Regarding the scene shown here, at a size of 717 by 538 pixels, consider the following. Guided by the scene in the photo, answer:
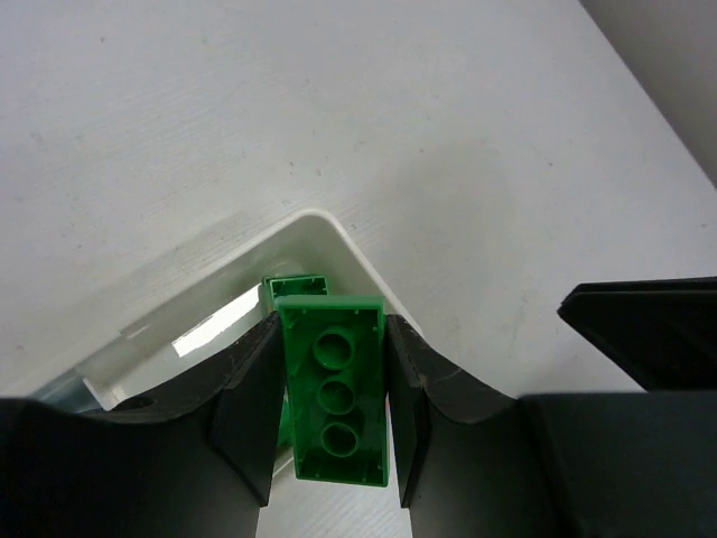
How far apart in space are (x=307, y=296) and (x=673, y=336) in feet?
0.436

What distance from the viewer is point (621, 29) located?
46.6 centimetres

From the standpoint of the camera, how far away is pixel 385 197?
0.308m

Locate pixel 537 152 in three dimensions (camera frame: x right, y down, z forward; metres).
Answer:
(0.150, -0.104, 0.371)

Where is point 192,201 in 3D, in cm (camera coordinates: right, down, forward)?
(-10.1, -4.4, 26.2)

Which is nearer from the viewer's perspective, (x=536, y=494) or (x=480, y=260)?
(x=536, y=494)

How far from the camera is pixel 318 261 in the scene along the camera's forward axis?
0.248m

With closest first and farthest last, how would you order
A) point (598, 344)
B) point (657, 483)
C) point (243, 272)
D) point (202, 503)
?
point (657, 483) < point (202, 503) < point (598, 344) < point (243, 272)

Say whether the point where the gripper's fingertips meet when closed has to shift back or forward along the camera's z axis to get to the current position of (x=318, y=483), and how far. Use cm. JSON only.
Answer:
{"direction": "forward", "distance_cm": 9.4}

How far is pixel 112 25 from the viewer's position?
0.274 meters

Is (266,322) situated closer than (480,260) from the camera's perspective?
Yes

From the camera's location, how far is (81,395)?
197 millimetres

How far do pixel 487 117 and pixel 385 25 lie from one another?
111 mm

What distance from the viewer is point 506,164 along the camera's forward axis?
355 mm

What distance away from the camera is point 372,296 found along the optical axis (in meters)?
0.133

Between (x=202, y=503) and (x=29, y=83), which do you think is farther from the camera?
(x=29, y=83)

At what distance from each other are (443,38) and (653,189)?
0.799 feet

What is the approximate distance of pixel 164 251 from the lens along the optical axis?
0.248 m

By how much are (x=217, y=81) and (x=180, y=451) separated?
0.938 ft

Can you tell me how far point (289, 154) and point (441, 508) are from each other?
10.23 inches

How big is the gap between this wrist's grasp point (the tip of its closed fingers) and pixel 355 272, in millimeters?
82

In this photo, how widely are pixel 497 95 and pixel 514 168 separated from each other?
0.069m

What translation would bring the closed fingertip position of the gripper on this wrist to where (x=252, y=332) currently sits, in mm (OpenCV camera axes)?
(-25, 0, -25)

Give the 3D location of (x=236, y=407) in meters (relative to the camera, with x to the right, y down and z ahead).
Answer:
(-0.023, 0.024, 0.081)

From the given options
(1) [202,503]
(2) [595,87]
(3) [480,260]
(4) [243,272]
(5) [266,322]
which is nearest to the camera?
(1) [202,503]

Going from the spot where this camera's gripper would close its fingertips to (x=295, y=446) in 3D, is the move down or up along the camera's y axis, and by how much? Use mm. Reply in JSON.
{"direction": "down", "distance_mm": 40}

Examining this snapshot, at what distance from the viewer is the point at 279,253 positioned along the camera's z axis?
0.237 metres
